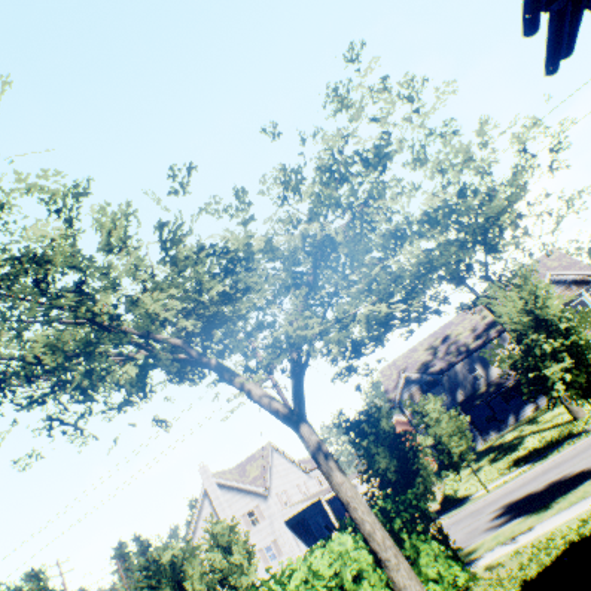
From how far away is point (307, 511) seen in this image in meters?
49.9

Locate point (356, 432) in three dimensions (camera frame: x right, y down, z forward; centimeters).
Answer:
(234, 535, 1852)

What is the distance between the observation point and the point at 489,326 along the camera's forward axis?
44.7 m

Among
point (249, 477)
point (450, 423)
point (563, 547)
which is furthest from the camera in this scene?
point (249, 477)

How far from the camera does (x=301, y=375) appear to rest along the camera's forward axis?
11523mm

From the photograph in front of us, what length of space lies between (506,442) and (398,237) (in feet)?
100

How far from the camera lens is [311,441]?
10.8m

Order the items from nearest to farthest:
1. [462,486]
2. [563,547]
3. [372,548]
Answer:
[372,548], [563,547], [462,486]

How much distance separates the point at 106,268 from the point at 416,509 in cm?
1049

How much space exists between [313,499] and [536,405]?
70.3 feet

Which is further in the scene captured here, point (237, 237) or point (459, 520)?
point (459, 520)

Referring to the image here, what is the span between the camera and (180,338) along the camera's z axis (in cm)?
1376

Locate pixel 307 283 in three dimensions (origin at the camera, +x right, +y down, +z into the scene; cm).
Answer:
(30, -32, 1319)

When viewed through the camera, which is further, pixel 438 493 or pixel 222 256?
pixel 438 493

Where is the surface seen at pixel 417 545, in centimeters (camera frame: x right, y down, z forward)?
(302, 624, 1182)

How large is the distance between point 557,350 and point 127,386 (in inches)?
533

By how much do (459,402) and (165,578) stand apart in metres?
30.5

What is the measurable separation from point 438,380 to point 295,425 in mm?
36354

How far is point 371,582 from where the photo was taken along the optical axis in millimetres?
9159

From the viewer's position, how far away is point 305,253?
39.5ft

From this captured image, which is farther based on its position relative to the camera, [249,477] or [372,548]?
[249,477]

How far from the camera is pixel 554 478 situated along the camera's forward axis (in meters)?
20.4

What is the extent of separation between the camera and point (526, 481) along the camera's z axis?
23482mm
